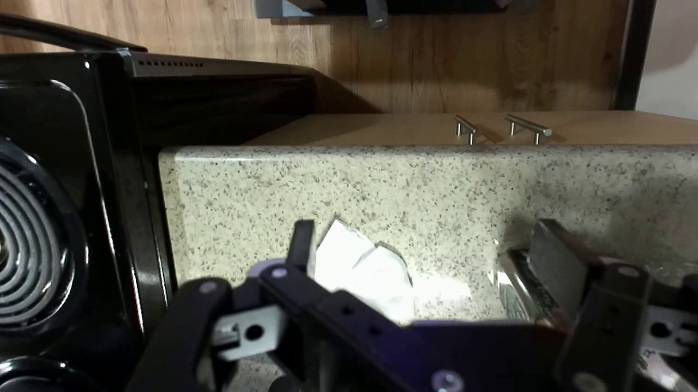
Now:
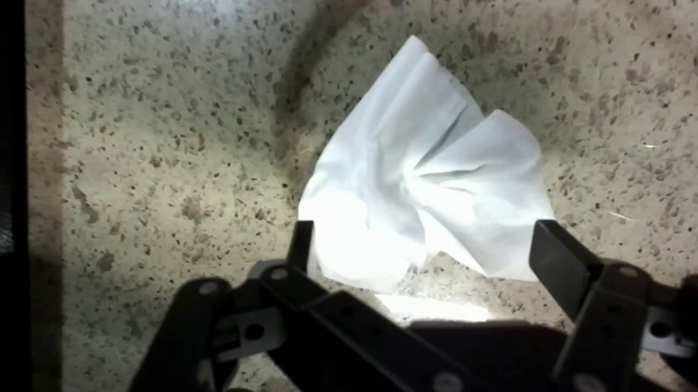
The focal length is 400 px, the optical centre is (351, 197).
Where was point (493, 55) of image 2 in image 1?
[375, 221]
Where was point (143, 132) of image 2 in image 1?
[225, 267]
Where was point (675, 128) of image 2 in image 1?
[465, 244]
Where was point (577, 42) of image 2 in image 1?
[412, 212]
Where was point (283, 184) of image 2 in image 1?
hidden
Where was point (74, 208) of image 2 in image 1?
hidden
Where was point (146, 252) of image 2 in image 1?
hidden
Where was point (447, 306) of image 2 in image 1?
hidden
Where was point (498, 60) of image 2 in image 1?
[377, 223]
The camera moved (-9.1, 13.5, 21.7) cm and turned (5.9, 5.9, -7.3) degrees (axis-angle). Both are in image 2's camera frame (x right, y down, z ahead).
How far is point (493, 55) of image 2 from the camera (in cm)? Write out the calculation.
In image 1: (375, 221)
Lens distortion: small
With the camera's turn undone = (375, 221) rotated by (-5.9, -5.9, 7.3) degrees = (328, 263)
Shift in y = 263 - 55 = 208 px
Pixels from centre = 263 - 197 = 66 px
Depth = (focal length · move down - pixels from centre · move ahead) / shift = (400 · 13.5 - 66 · 21.7) / 208 = (5400 - 1432.2) / 208 = 3967.8 / 208 = 19.1 cm
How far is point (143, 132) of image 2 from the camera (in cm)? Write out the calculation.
In image 1: (225, 267)
Lens distortion: small
With the camera's turn undone = (225, 267) rotated by (-5.9, -5.9, 7.3) degrees = (163, 294)
Shift in y = 294 - 132 = 162 px
Pixels from centre = 294 - 197 = 97 px
Depth = (focal length · move down - pixels from centre · move ahead) / shift = (400 · 13.5 - 97 · 21.7) / 162 = (5400 - 2104.9) / 162 = 3295.1 / 162 = 20.3 cm
